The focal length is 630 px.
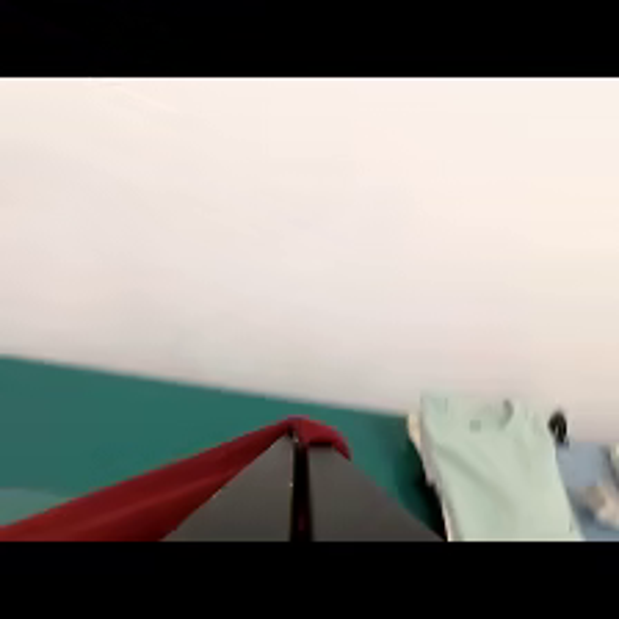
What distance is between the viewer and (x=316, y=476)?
0.430ft

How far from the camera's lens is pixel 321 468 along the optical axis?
0.134m

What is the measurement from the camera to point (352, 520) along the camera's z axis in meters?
0.110

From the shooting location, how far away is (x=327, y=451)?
0.143 meters

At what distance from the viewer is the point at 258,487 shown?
0.123 meters
